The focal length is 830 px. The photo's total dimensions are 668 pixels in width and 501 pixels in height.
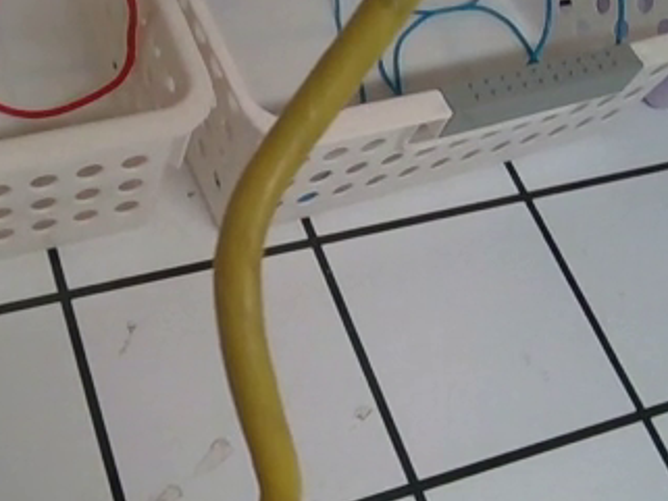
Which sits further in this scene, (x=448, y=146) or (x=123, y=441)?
(x=448, y=146)

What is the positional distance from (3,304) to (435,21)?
0.788ft

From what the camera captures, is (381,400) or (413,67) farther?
(413,67)

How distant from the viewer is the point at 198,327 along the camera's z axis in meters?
0.295

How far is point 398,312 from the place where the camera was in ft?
1.056

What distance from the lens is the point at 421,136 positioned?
0.895ft

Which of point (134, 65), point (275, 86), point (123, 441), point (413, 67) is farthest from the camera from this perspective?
point (413, 67)

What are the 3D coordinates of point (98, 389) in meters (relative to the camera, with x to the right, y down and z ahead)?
(-0.080, 0.048, 0.273)

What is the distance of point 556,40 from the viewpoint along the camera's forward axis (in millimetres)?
405

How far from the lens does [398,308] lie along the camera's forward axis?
0.323 m

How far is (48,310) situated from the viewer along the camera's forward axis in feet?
0.921

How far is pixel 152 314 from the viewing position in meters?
0.292

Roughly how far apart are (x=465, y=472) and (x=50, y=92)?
21.5 cm

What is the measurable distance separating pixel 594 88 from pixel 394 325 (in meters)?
0.108

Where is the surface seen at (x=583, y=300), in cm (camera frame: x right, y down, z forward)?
(9.9, 2.1, 35.0)

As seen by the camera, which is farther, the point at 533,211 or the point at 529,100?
the point at 533,211

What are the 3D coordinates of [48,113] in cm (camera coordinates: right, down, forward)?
(-11.2, -5.5, 31.5)

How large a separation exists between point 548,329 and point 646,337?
0.042m

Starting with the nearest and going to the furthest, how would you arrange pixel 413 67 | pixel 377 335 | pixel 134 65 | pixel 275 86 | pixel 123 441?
pixel 123 441, pixel 134 65, pixel 377 335, pixel 275 86, pixel 413 67

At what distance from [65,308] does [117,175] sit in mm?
57

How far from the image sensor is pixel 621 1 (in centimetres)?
37.0

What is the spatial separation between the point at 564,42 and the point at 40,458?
0.297m

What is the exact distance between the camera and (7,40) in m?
0.327
